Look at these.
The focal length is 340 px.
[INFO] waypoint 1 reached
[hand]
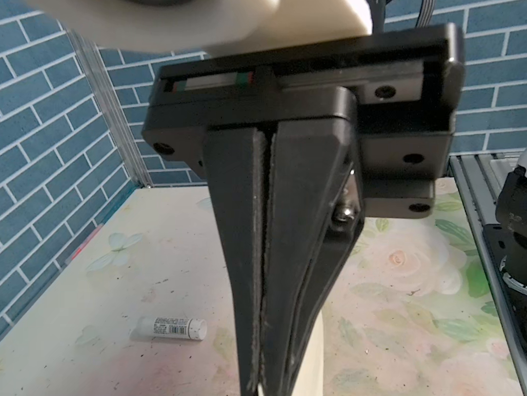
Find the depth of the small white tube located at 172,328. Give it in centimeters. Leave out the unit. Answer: 46.4
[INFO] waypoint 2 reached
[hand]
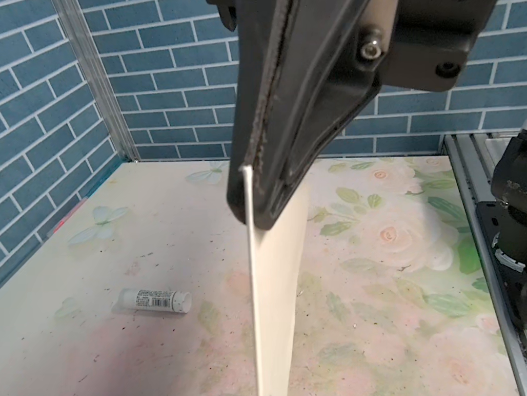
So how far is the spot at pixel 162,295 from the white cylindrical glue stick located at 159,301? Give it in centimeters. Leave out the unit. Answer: 0.7
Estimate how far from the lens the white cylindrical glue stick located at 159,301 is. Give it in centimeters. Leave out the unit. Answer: 44.8
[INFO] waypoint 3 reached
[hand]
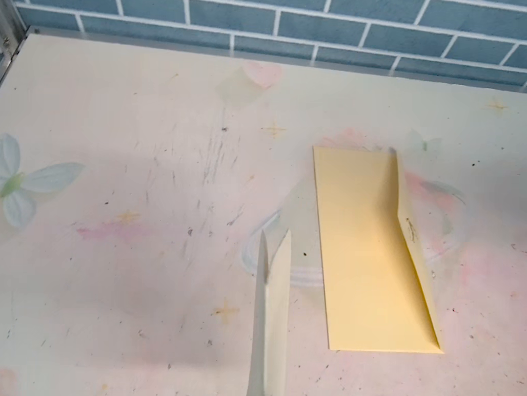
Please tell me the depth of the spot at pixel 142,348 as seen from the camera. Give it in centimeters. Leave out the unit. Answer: 29.2
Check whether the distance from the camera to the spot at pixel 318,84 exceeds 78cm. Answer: no
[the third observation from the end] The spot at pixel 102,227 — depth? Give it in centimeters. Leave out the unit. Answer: 74.0
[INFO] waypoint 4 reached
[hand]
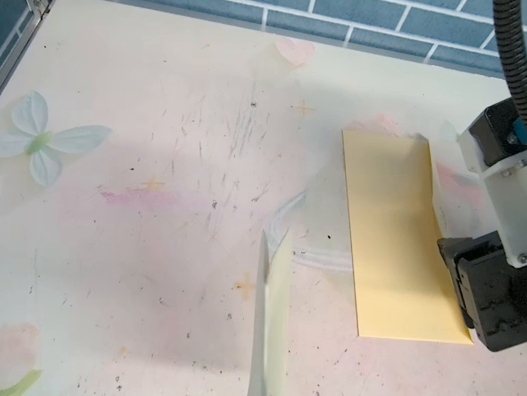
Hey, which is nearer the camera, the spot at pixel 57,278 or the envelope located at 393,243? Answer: spot at pixel 57,278
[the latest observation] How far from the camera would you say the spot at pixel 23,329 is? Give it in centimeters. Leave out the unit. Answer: 27.5
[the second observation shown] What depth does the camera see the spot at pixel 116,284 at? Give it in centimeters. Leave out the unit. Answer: 51.6
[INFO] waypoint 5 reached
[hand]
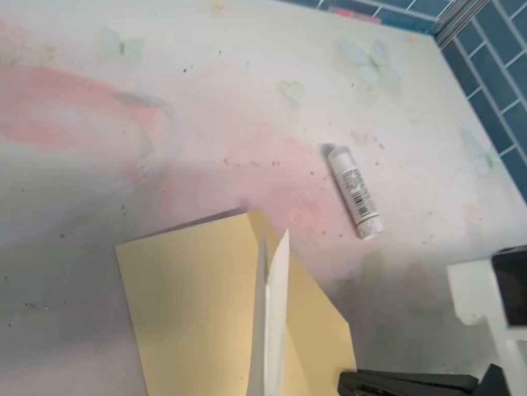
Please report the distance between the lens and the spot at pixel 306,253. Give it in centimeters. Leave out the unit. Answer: 33.5
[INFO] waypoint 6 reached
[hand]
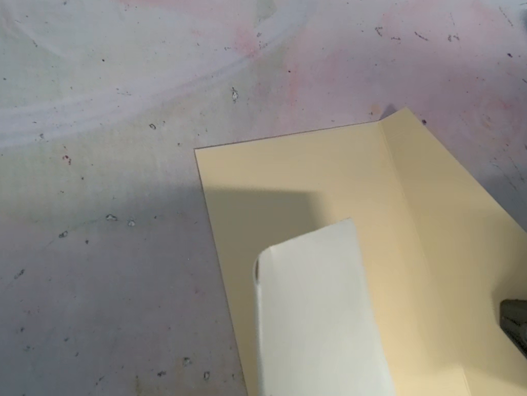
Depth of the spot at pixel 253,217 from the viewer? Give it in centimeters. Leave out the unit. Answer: 17.6
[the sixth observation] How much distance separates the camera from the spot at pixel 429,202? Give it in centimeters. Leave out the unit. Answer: 19.2
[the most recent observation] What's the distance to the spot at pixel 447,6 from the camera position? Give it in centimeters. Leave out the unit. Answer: 25.1
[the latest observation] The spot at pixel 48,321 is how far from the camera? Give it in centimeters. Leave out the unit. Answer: 14.4
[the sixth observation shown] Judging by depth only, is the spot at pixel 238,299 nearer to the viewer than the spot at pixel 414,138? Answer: yes
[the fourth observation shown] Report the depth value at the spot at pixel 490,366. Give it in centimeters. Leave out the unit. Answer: 30.8
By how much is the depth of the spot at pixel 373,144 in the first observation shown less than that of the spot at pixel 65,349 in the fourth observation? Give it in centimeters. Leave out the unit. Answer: 15.5
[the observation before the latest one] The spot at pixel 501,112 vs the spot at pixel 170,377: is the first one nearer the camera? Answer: no
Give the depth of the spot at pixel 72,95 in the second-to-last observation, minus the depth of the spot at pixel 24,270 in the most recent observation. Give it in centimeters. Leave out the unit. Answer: 15.6
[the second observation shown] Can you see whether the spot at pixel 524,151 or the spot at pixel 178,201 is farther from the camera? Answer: spot at pixel 178,201
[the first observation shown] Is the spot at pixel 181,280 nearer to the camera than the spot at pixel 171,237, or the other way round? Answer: spot at pixel 181,280
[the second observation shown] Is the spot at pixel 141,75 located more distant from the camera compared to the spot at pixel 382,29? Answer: yes
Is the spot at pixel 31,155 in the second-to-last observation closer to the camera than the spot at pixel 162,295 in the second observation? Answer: yes
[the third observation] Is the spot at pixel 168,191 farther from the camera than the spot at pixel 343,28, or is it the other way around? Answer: spot at pixel 343,28
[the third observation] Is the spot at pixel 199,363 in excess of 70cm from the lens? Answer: no
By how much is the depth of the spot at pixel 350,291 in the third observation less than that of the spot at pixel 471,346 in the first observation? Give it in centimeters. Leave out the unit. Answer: 5.4
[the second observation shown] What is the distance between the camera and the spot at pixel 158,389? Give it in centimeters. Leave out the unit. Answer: 37.7
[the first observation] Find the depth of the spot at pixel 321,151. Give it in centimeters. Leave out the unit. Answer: 9.7
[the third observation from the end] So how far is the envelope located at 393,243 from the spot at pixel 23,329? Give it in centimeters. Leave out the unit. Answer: 34.4
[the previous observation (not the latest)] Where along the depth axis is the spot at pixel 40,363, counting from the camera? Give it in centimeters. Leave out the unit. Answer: 21.1
